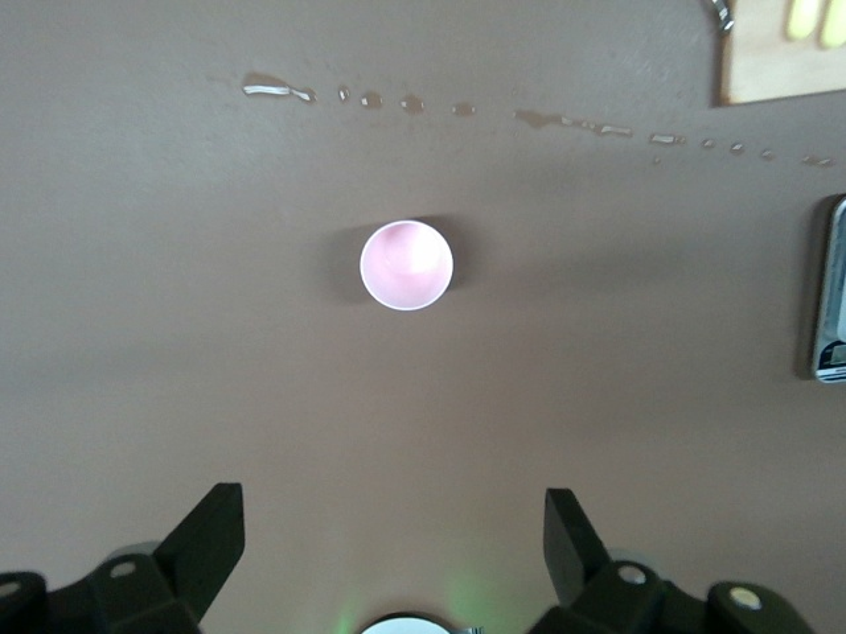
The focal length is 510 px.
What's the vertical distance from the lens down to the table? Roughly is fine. 20 inches
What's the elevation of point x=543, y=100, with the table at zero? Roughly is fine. 0 inches
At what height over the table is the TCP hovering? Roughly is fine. 14 inches
